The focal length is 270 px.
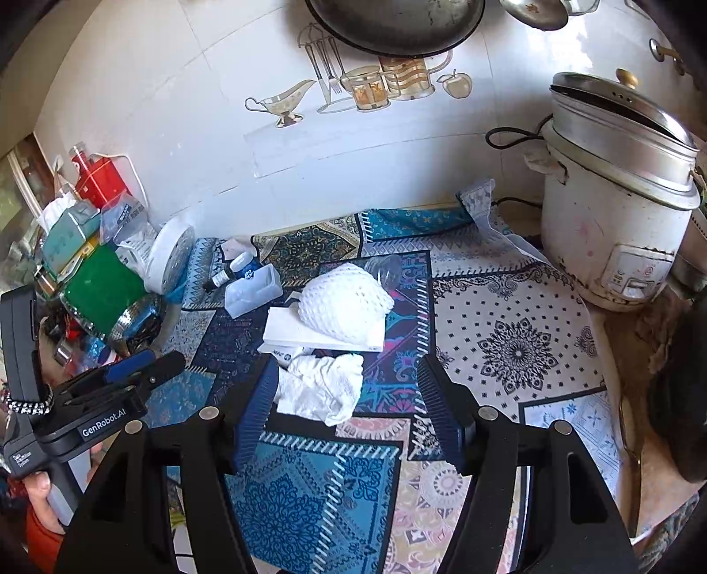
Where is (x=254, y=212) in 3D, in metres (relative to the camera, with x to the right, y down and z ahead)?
(-0.197, -0.170, 0.546)

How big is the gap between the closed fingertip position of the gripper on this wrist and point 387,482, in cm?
19.8

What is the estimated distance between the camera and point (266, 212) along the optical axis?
0.54 meters

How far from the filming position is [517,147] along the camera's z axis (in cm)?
33.9

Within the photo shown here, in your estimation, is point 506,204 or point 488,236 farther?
point 506,204

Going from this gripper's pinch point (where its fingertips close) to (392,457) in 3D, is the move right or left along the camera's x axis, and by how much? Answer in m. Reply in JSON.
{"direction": "right", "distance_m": 0.049}

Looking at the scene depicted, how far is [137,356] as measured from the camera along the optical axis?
191mm

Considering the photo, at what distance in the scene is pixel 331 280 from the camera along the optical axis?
31.3cm

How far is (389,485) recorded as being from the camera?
229 millimetres

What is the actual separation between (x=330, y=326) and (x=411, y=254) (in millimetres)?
218

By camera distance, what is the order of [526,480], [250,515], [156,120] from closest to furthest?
[526,480] → [250,515] → [156,120]

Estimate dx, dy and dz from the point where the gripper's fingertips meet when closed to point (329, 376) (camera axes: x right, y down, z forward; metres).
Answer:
(-0.021, 0.067, 0.193)

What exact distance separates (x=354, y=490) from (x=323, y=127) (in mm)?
514

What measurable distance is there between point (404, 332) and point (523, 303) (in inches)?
6.95

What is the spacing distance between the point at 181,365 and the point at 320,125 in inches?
15.96

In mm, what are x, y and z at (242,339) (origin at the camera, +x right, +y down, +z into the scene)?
(-177, 83, 440)

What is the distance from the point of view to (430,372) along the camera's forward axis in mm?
103

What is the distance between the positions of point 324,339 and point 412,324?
12.0cm

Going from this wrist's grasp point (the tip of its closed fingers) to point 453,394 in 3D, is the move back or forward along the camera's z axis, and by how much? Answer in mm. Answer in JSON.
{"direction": "back", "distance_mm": 42}

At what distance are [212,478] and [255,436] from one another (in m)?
0.03

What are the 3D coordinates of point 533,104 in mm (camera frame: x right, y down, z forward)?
(296, -296, 274)

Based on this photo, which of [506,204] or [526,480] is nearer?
[526,480]

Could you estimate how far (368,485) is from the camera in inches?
9.22

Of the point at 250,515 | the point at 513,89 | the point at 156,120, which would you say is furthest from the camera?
the point at 156,120

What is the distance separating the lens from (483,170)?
1.272ft

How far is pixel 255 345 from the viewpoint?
0.42 m

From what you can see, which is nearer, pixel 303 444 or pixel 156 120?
pixel 303 444
